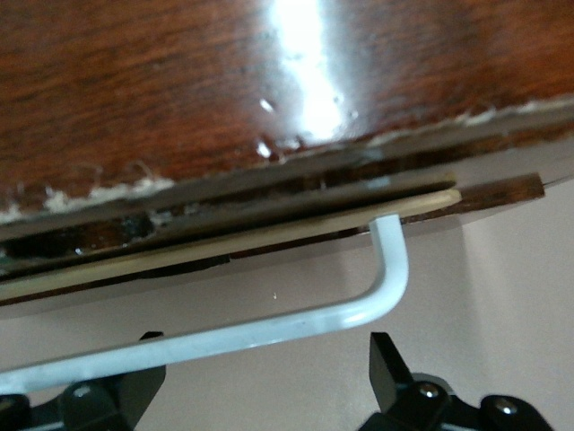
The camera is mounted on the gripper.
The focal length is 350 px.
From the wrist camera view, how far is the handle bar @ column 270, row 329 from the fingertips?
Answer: roughly 0.067 m
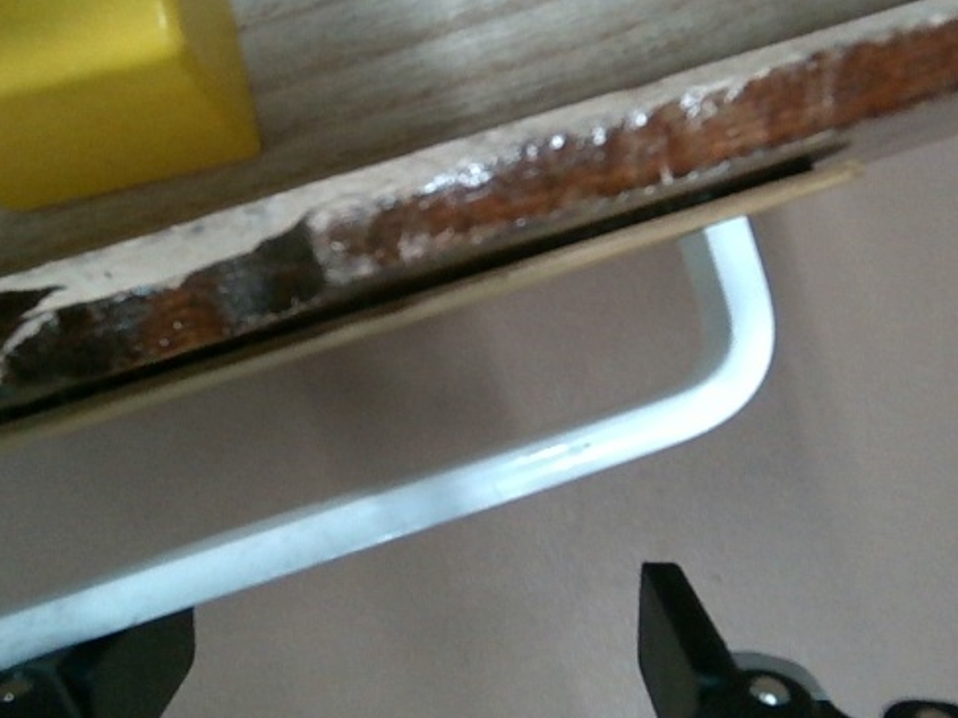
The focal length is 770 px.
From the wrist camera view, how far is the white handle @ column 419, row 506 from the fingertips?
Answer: roughly 0.050 m
